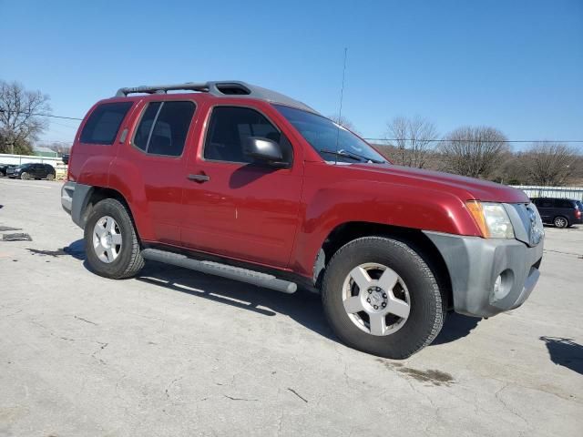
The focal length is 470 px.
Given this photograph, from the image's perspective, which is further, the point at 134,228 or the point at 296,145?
the point at 134,228

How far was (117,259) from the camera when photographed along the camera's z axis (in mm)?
5109

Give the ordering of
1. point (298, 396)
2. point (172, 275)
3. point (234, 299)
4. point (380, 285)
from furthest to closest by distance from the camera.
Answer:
point (172, 275), point (234, 299), point (380, 285), point (298, 396)

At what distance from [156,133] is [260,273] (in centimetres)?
197

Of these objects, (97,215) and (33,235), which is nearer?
(97,215)

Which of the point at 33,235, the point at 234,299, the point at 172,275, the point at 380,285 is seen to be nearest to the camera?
the point at 380,285

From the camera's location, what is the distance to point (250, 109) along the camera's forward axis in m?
4.26

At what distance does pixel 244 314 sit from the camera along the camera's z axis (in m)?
4.27

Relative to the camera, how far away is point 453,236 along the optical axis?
3107 mm

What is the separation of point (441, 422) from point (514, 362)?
127 centimetres

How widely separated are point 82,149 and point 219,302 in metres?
2.61

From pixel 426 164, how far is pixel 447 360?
37110 millimetres

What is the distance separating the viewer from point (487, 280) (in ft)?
10.2

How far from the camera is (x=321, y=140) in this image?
13.5 ft

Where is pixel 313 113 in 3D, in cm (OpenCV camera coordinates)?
(23, -109, 486)

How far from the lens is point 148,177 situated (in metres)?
4.74

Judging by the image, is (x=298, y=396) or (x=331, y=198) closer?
(x=298, y=396)

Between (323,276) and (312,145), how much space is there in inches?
43.1

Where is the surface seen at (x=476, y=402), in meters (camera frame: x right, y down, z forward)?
(1.12, 1.12, 2.85)

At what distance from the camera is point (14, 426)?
2.33m

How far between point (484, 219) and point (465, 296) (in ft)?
1.73

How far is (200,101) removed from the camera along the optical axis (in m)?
4.59

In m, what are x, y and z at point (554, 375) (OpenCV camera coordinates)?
(1.87, 1.12, 3.33)
